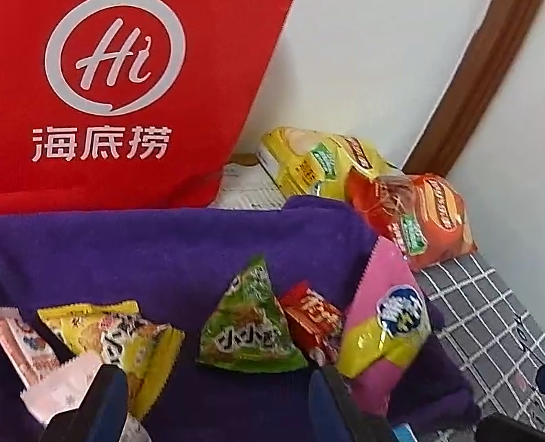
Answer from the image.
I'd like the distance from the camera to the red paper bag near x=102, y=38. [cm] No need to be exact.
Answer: Somewhere near 21 centimeters.
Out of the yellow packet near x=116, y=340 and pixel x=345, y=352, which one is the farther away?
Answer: pixel x=345, y=352
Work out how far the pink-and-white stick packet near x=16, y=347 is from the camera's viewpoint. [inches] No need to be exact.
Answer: The depth is 7 inches.
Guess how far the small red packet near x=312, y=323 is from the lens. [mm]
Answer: 302 millimeters.
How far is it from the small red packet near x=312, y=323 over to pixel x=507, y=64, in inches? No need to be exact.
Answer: I'd say 22 inches.
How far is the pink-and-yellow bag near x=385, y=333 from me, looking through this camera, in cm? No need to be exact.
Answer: Somewhere near 26 centimeters.
